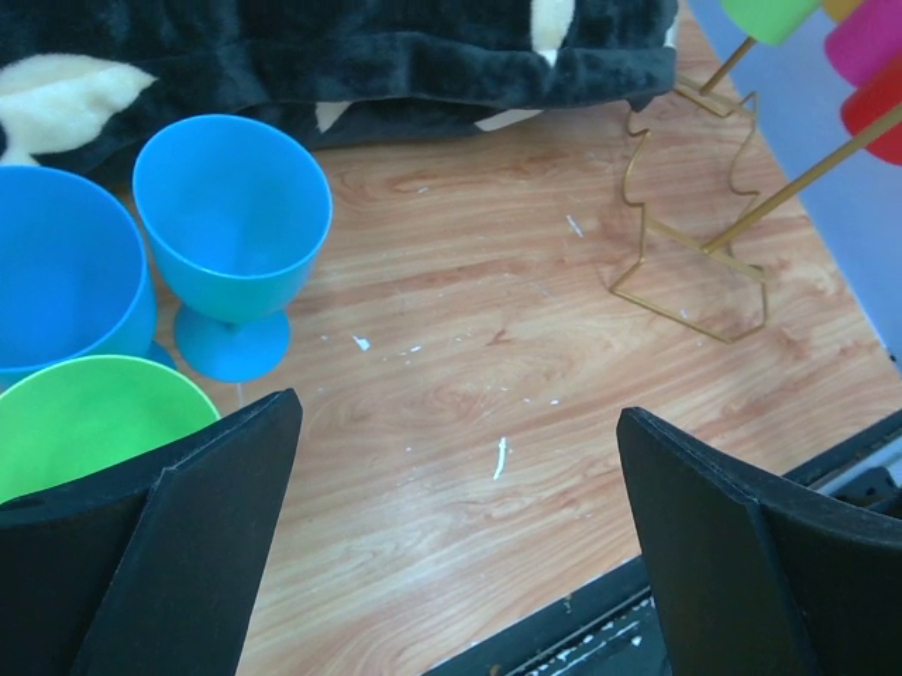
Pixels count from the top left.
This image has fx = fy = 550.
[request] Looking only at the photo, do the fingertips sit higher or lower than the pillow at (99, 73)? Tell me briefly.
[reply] In the photo, the fingertips appear lower than the pillow at (99, 73).
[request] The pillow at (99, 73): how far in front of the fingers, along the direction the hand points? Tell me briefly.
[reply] 7.4 inches more.
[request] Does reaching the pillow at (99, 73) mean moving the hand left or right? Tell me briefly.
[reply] I'm going with left.
